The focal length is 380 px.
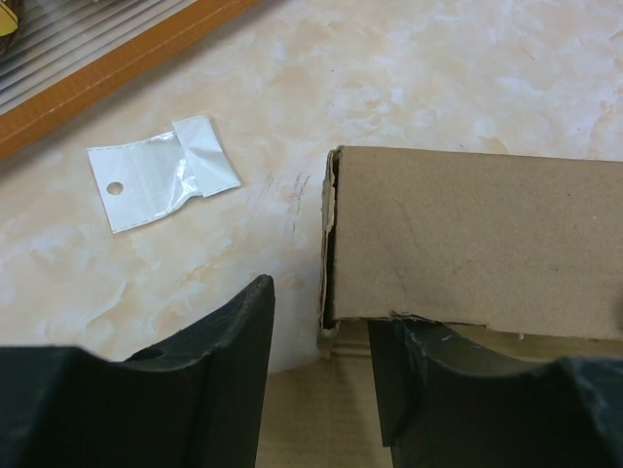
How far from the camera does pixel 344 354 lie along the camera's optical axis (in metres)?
0.172

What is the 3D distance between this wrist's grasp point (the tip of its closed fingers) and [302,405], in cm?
5.6

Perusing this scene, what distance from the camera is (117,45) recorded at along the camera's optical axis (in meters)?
0.240

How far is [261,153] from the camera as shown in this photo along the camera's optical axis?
21.4 centimetres

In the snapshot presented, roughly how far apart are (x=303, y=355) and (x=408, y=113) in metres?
0.149

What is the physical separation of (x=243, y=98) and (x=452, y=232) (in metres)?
0.172

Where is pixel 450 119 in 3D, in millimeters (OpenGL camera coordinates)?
(78, 67, -222)

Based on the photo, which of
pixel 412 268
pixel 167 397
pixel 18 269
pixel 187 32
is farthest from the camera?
pixel 187 32

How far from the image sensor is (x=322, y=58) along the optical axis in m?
0.241

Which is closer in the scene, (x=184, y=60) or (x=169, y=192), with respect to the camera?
(x=169, y=192)

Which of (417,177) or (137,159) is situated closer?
(417,177)

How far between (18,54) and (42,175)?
90 millimetres

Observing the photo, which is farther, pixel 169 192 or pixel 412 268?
pixel 169 192

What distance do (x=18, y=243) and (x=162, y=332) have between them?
93mm

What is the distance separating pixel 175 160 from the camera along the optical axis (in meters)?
0.204

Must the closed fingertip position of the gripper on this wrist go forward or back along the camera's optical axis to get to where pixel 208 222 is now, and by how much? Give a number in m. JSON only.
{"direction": "forward", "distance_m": 0.048}

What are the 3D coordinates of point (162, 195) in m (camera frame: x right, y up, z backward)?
(-0.081, 0.020, -0.198)

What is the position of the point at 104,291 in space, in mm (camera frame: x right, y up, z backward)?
(-103, -27, -184)

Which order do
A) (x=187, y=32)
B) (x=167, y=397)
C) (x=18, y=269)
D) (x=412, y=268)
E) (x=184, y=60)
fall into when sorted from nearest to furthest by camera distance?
(x=167, y=397)
(x=412, y=268)
(x=18, y=269)
(x=187, y=32)
(x=184, y=60)

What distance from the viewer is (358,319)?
9.3 centimetres

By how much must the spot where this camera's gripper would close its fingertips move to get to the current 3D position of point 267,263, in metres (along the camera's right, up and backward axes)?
(-0.025, 0.005, -0.040)

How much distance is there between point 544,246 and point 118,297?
17.9 cm

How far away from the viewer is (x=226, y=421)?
0.080 m

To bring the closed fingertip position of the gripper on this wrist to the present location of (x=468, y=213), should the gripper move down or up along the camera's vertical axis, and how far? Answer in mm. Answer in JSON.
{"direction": "up", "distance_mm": 25}

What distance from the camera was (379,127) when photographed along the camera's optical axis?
22.0 centimetres

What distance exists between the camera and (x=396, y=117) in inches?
8.77

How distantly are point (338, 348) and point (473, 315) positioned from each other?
0.295ft
